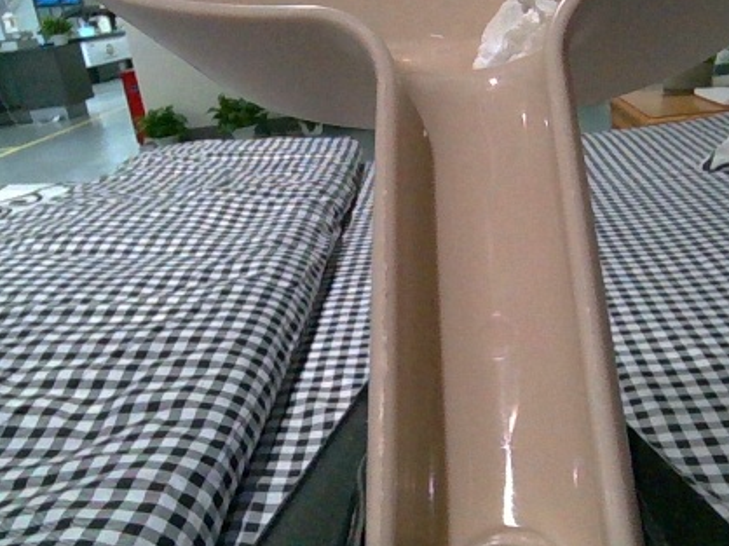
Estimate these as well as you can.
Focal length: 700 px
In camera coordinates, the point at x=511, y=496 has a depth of 8 centimetres.
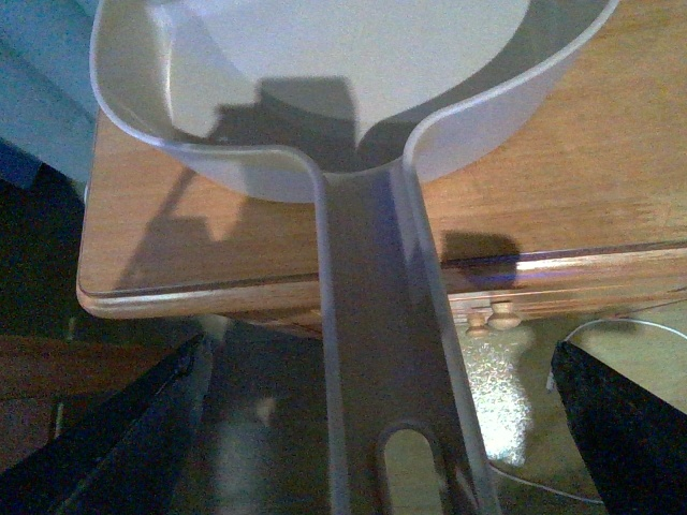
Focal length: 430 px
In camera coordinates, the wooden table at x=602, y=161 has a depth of 18 centimetres.
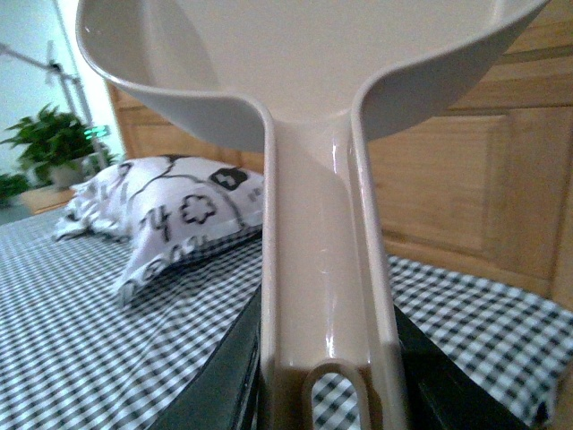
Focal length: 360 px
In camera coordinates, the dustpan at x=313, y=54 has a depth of 19 centimetres.
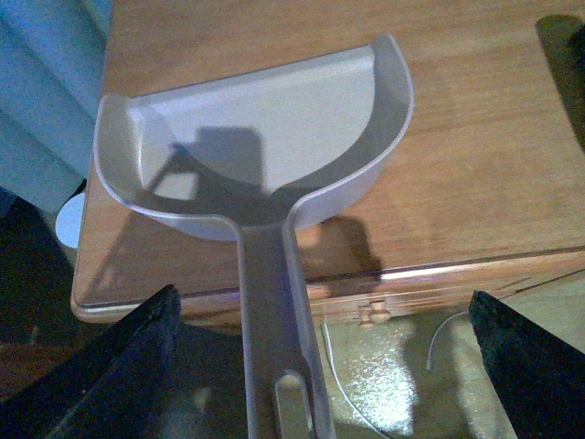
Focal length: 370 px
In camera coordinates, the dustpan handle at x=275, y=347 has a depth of 16 centimetres.
